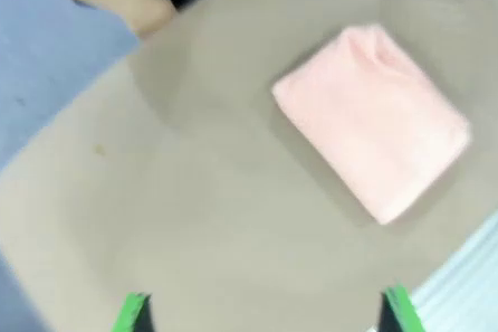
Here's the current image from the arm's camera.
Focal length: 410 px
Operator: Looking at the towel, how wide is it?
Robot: Something like 25.4 cm.
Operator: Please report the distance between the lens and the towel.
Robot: Maybe 57.8 cm.
